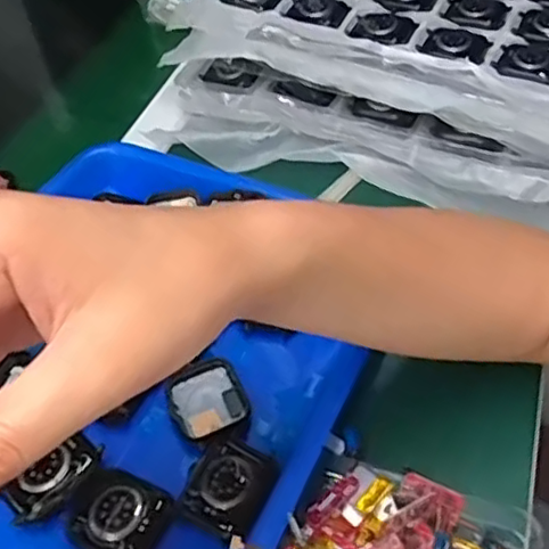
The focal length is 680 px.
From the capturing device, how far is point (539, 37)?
1.406 feet

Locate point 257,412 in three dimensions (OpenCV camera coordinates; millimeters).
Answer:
(-8, 70, 365)

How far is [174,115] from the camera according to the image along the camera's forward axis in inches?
20.74

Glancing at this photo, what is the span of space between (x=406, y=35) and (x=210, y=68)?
0.154m

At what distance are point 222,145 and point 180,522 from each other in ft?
0.862

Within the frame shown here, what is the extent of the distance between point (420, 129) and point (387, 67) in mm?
48

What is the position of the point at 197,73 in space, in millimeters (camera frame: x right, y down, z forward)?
(-60, -156, 518)

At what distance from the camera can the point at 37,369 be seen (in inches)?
7.14

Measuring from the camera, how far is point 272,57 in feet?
1.512

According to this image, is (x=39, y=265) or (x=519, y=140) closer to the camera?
(x=39, y=265)

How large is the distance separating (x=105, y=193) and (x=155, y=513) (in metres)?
0.222

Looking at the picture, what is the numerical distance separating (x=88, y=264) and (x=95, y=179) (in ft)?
0.995

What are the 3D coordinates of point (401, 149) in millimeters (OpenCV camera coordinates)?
(88, -86, 458)

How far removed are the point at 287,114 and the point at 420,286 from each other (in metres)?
0.244

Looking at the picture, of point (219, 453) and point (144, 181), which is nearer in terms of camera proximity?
point (219, 453)

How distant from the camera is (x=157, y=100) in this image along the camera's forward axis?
1.724ft

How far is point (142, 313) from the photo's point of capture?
0.616 feet

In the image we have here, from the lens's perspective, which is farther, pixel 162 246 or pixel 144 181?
pixel 144 181

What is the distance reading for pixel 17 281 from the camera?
18.0 cm

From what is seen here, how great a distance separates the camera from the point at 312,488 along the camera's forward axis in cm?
35.4

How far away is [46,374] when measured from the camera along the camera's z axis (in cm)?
18.0

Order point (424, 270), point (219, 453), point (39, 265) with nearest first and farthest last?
point (39, 265) → point (424, 270) → point (219, 453)

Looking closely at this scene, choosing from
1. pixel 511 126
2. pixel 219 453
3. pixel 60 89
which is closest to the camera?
pixel 219 453
